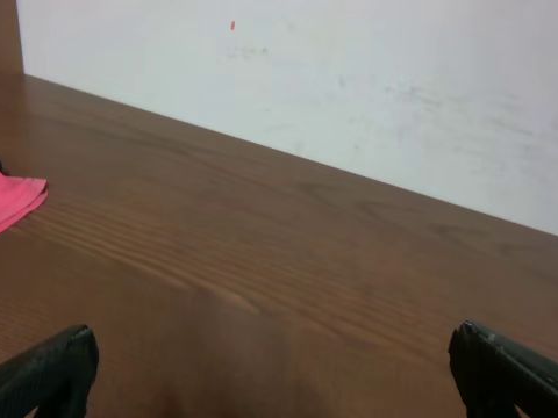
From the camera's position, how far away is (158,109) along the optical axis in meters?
0.631

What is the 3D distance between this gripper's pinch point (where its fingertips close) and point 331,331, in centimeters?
24.7

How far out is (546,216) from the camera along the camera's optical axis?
1.956ft

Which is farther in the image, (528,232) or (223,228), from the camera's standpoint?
(528,232)

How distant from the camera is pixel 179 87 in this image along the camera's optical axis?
0.605 m

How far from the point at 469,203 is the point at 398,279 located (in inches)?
11.00

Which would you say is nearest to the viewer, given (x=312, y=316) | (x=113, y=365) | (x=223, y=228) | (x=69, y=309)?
(x=113, y=365)

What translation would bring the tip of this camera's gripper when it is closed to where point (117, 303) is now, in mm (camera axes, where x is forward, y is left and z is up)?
(200, 125, -41)

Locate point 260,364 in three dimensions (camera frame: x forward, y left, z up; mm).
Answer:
(282, 14, -116)

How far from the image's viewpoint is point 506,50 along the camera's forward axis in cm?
49.3

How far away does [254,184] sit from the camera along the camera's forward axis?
51.0 centimetres

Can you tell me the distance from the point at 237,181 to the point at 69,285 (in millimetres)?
255

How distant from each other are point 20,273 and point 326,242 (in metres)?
0.297

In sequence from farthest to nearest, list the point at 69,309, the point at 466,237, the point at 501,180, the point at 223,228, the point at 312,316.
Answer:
1. the point at 501,180
2. the point at 466,237
3. the point at 223,228
4. the point at 312,316
5. the point at 69,309

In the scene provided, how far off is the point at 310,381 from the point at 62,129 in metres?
0.459

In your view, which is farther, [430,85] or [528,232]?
[528,232]

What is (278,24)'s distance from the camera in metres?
0.530

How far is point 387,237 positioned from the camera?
18.94 inches

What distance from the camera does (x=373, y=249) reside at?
1.475 feet

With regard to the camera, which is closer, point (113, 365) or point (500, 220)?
point (113, 365)

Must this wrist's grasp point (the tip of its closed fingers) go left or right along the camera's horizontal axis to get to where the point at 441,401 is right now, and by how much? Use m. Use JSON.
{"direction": "right", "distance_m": 0.129}

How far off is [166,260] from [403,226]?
318 millimetres

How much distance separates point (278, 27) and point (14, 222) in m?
0.410

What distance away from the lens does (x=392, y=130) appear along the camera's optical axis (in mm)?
574

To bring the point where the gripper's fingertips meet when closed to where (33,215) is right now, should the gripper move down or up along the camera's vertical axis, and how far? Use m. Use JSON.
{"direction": "up", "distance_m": 0.028}

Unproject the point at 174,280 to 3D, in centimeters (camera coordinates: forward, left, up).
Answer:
(33.1, 9.2, -6.3)

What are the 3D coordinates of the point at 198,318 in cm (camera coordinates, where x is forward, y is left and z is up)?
(30.3, 6.5, -8.8)
